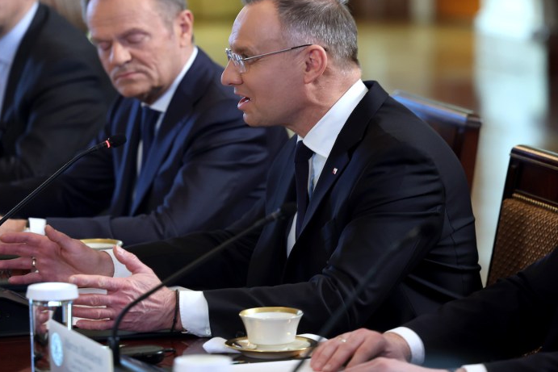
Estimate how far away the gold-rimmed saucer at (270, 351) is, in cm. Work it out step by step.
Endpoints: (226, 345), (315, 343)
Physical size ≈ 15.3 cm
Apparent size = √((315 - 226)² + (345 - 343)²) = 89 px
Focal length ≈ 3140 px
Distance = focal length × physical size / apparent size = 3140 × 15.3 / 89 = 539.8 cm
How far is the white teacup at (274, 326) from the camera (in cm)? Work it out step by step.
Endpoints: (239, 315), (302, 315)
Physical size ≈ 10.9 cm
Apparent size = 302 - 239 = 63 px
Distance = focal length × physical size / apparent size = 3140 × 10.9 / 63 = 543.3 cm
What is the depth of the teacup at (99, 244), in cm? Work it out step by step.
Endpoints: (81, 241), (122, 241)
Physical size ≈ 8.0 cm
Apparent size = 122 - 81 = 41 px
Distance = focal length × physical size / apparent size = 3140 × 8.0 / 41 = 612.7 cm
